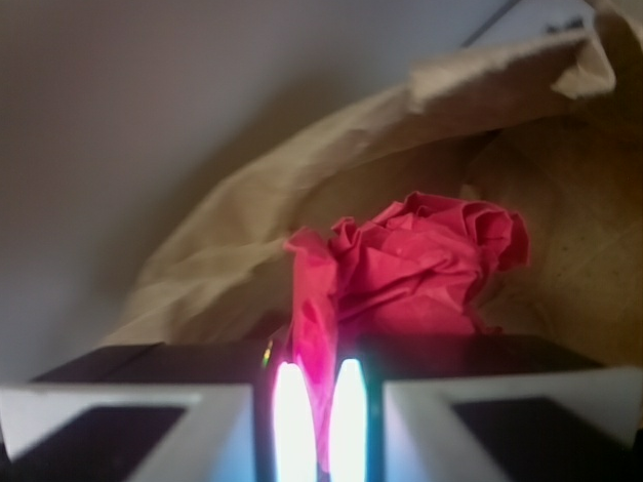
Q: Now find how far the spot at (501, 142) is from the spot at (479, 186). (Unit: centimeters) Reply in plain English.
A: Approximately 2.9 centimetres.
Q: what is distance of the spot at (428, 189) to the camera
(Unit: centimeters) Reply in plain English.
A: Maybe 18.6 centimetres.
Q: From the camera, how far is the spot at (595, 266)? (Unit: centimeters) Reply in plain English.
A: Somewhere near 16.4 centimetres.
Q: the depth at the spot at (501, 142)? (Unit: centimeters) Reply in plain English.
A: About 17.6 centimetres from the camera.
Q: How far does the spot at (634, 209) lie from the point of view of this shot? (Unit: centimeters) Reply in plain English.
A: It's about 15.7 centimetres away.
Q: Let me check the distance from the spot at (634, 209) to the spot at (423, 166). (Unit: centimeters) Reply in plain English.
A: roughly 10.6 centimetres
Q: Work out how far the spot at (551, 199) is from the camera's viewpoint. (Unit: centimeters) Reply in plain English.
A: Depth: 17.1 centimetres.
